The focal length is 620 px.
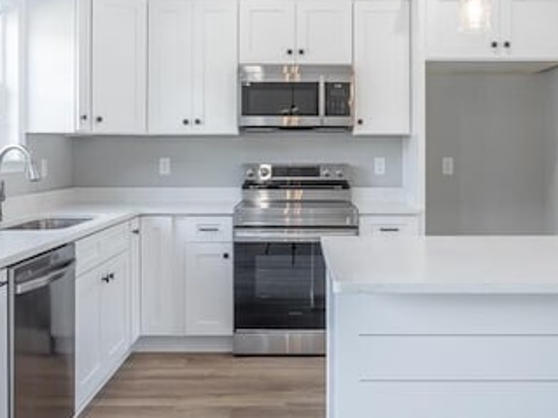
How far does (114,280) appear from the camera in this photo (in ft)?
11.2

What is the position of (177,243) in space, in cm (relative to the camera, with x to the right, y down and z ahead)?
(-63, 21, 391)

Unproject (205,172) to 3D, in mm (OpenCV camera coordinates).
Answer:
(-521, -267, 4405)

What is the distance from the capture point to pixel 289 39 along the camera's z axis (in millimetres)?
4006

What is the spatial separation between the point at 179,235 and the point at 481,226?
2.12 metres

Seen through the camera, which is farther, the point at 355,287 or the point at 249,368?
the point at 249,368

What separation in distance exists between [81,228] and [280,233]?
131 centimetres

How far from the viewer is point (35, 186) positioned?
12.2 ft

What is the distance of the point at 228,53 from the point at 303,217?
120 centimetres

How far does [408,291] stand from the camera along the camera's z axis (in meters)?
1.64

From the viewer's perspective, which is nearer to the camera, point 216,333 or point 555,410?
point 555,410

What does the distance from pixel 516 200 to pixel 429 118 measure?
0.84 metres

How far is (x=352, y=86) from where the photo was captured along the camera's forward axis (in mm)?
3983

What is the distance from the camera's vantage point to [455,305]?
1.83m

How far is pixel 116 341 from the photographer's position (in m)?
3.48

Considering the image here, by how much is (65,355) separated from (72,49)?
73.2 inches

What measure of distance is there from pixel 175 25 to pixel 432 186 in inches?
82.5

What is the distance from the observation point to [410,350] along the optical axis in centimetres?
185

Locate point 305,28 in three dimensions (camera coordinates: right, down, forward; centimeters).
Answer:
(17, -119, 400)

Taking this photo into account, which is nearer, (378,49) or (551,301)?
(551,301)

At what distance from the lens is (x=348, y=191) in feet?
13.9
